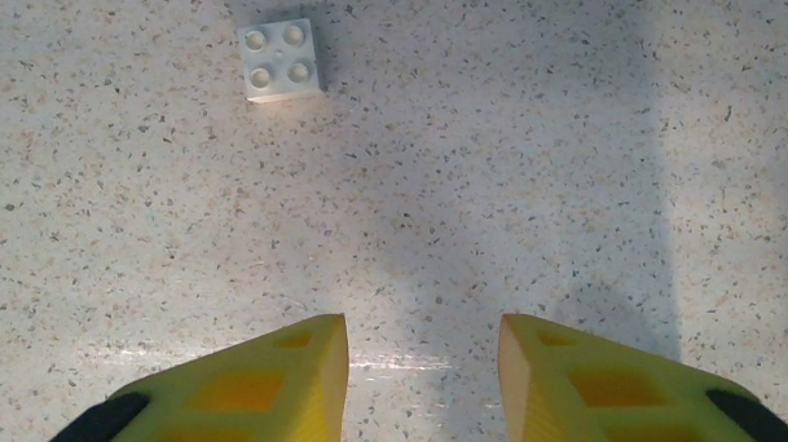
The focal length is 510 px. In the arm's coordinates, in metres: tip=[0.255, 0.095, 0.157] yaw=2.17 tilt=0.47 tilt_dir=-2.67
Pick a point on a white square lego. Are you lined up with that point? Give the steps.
White square lego: at (277, 49)
Where the gripper would land: (402, 227)
Error right in the picture ≈ -0.053 m
Error up in the picture ≈ 0.080 m
Picture right, in the arm's axes = (cos(yaw), sin(yaw)) = (cos(2.17), sin(2.17)) = (-0.564, 0.826)
Picture up, in the arm's axes = (-sin(yaw), cos(yaw)) = (-0.826, -0.564)
Move = error right × picture right + error up × picture up = -0.053 × (-0.564, 0.826) + 0.080 × (-0.826, -0.564) = (-0.036, -0.089) m
Target = tip + move = (0.255, 0.095) + (-0.036, -0.089) = (0.219, 0.006) m
Length of the move = √((-0.036)² + (-0.089)²) = 0.096 m
Lined up (within 0.02 m)? 0.096 ≥ 0.02, so no
